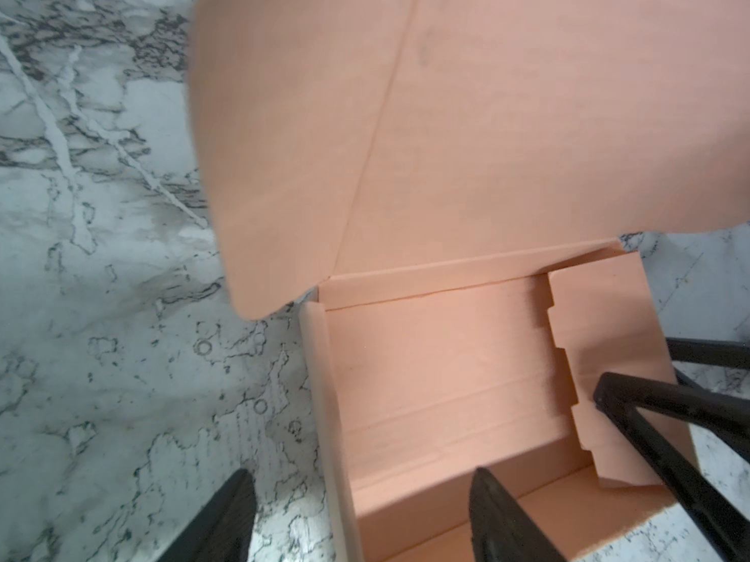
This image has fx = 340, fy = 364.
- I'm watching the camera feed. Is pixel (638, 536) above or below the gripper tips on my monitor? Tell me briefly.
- In the image, pixel (638, 536) is below the gripper tips.
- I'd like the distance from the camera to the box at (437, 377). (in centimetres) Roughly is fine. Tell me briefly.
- 15 centimetres from the camera.
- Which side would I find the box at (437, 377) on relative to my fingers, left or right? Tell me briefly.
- Easy: right.
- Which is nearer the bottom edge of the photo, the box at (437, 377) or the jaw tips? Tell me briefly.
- The jaw tips are nearer the bottom of the photo than the box at (437, 377).
